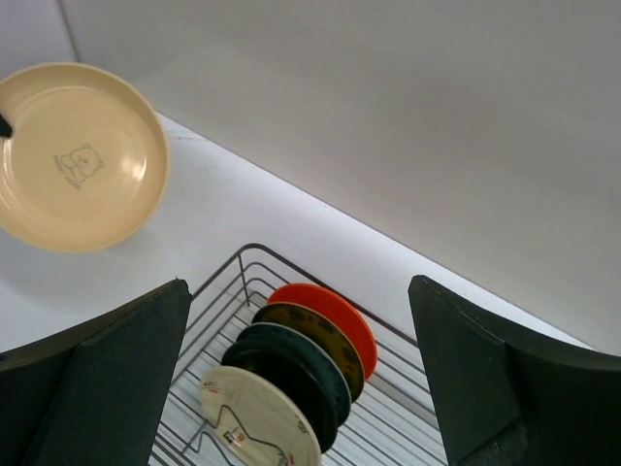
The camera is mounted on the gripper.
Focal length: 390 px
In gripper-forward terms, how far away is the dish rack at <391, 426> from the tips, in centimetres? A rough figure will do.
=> roughly 4 centimetres
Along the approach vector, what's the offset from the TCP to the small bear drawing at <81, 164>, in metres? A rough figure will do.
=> roughly 0.26 metres
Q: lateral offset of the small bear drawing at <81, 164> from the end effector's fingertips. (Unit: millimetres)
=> left: 256 millimetres
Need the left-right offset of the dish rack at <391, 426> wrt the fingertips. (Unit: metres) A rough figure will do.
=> right: 0.11 metres
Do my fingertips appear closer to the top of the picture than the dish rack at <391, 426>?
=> yes
